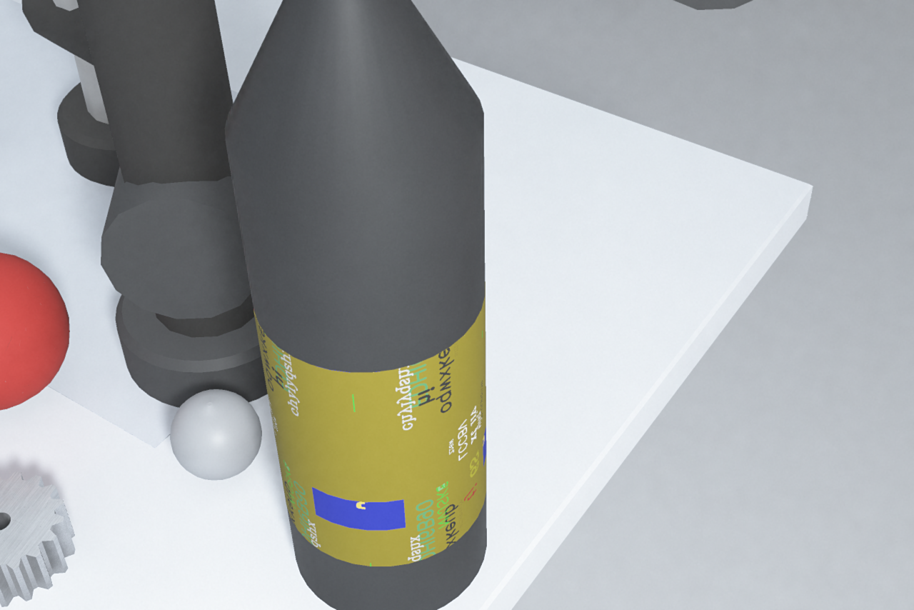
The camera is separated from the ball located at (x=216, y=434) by 24 inches.
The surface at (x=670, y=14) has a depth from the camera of 90 inches.
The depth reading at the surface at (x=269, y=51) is 17 inches.
